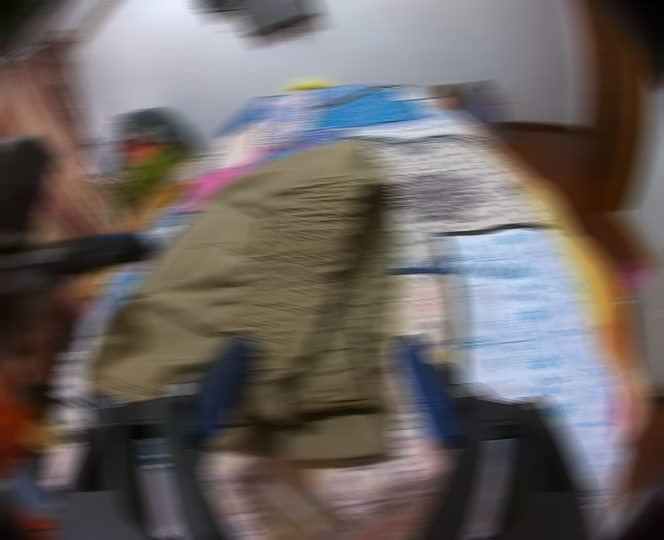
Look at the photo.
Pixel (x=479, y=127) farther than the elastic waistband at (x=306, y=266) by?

35.8 in more distance.

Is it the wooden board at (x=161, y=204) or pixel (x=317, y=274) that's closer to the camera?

Should be pixel (x=317, y=274).

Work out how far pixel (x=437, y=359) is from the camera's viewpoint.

Maybe 5.5 in.

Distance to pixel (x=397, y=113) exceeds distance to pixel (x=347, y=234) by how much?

Around 11.1 in deeper.

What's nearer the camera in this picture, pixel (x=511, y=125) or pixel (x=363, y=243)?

Pixel (x=363, y=243) is closest.

